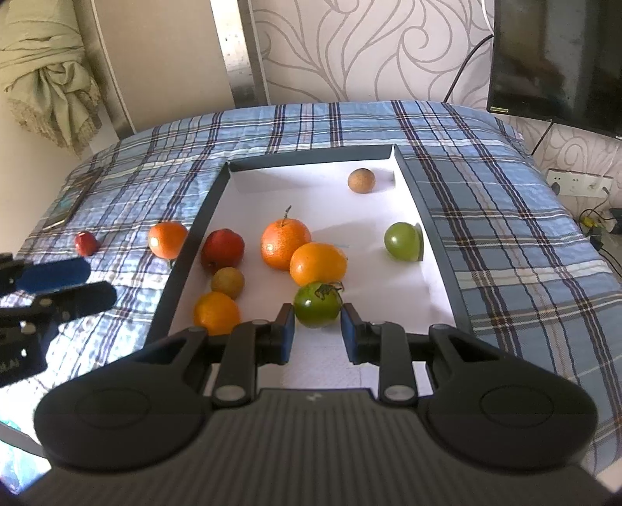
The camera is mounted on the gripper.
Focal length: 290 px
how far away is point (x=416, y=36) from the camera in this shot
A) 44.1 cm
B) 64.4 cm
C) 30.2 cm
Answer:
A) 44.1 cm
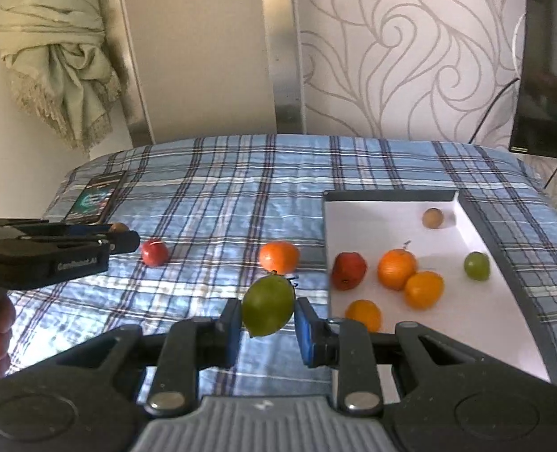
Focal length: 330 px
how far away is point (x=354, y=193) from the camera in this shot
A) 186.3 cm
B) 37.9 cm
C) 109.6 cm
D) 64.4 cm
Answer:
B) 37.9 cm
